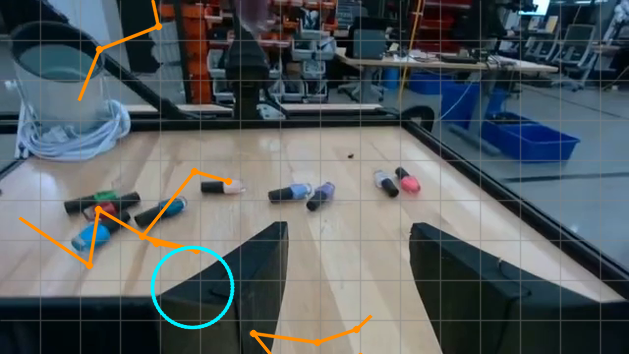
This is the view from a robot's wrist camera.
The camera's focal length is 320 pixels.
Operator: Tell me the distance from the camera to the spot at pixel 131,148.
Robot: 56.0 cm
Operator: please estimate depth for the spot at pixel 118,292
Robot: 29.3 cm
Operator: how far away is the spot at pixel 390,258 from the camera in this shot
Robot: 35.9 cm
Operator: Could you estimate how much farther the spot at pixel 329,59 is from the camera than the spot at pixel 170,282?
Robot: 183.5 cm
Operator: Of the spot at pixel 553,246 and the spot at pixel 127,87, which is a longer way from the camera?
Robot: the spot at pixel 127,87
